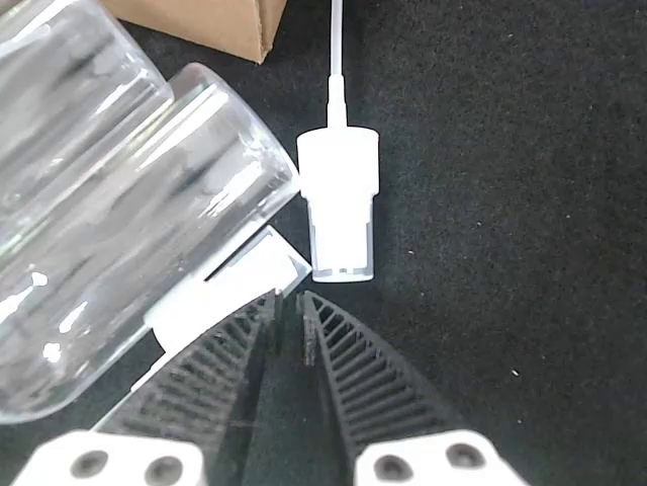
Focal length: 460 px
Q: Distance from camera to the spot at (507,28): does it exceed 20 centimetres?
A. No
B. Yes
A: A.
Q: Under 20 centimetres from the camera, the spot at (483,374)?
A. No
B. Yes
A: B.
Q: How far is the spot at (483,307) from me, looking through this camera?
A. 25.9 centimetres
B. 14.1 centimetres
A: B.
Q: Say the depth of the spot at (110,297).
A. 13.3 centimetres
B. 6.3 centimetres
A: A.
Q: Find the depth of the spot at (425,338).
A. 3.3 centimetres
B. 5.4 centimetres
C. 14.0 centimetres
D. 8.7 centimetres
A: C.
